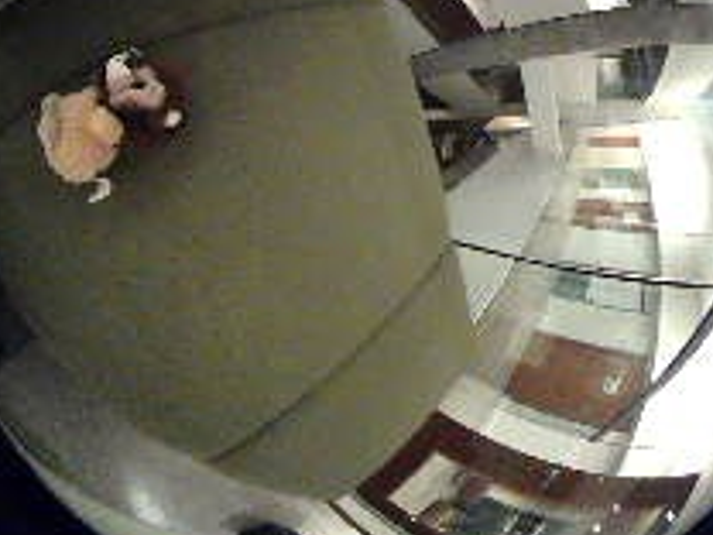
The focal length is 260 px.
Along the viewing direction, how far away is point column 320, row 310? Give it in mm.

Roughly 436mm from the viewpoint.

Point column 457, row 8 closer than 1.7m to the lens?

no

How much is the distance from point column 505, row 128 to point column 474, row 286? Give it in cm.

I get 520.4cm.

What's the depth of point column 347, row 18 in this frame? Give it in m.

Its depth is about 0.277m.

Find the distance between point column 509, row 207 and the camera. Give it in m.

Point column 509, row 207 sits about 3.213m away.

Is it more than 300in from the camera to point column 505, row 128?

no

